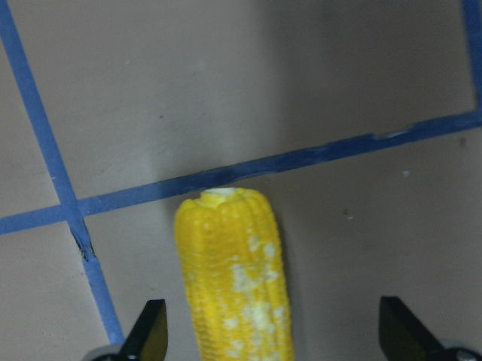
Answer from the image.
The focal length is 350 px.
Operator: State the lateral offset of the corn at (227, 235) with respect to the gripper tips.
Robot: left: 2.0 cm
Operator: wrist cam: the corn above or below the jaws' center line, how far
Robot: up: 3.2 cm
Operator: From where this photo was taken, how far away is the corn?
Robot: 16.2 cm
